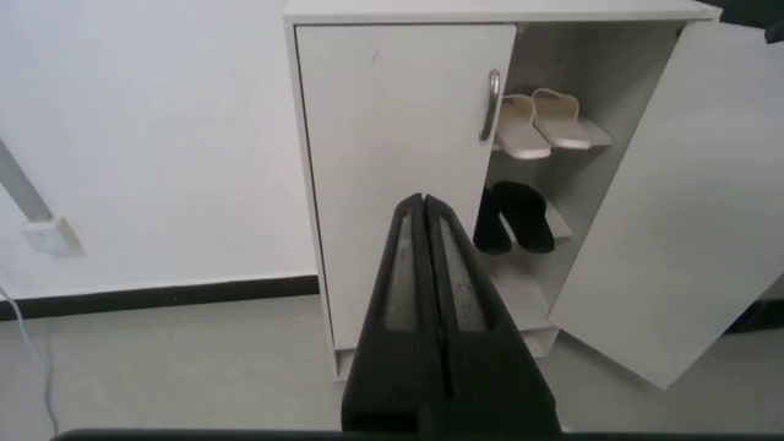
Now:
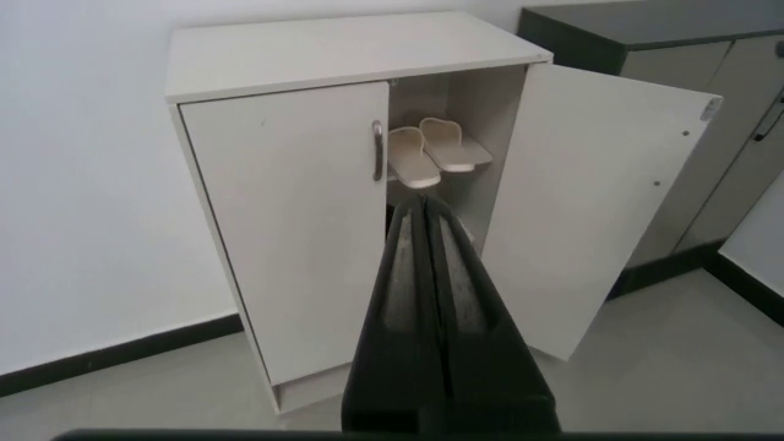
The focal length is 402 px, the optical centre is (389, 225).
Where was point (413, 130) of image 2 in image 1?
[524, 99]
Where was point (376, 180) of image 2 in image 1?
[482, 140]
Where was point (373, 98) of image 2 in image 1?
[496, 43]
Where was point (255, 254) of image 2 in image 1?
[344, 204]
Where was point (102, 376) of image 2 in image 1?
[183, 313]
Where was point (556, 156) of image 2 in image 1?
[700, 140]
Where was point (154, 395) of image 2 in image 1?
[226, 339]
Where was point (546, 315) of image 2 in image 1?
[648, 332]
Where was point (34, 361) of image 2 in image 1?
[132, 287]
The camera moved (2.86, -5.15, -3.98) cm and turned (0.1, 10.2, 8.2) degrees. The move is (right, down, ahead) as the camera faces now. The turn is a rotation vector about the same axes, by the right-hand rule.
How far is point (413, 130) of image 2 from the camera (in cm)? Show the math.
Match in image 1: (524, 99)
Lens distortion: small
With the camera's turn undone = (524, 99) rotated by (-0.1, -10.2, -8.2) degrees = (430, 92)
Parallax in y = 92 - 130 = -38 px
Pixels from centre = 92 - 225 = -133 px
Depth = (focal length * move down - pixels from centre * move ahead) / parallax = (402 * (-5.15) - (-133) * (-3.98)) / (-38) = (-2070.3 - 529.34) / (-38) = -2599.64 / (-38) = 68.4 cm
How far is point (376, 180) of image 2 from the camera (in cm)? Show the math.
Match in image 1: (482, 140)
Lens distortion: small
With the camera's turn undone = (482, 140) rotated by (-0.1, -10.2, -8.2) degrees = (396, 136)
Parallax in y = 136 - 180 = -44 px
Pixels from centre = 136 - 225 = -89 px
Depth = (focal length * move down - pixels from centre * move ahead) / parallax = (402 * (-5.15) - (-89) * (-3.98)) / (-44) = (-2070.3 - 354.22) / (-44) = -2424.52 / (-44) = 55.1 cm
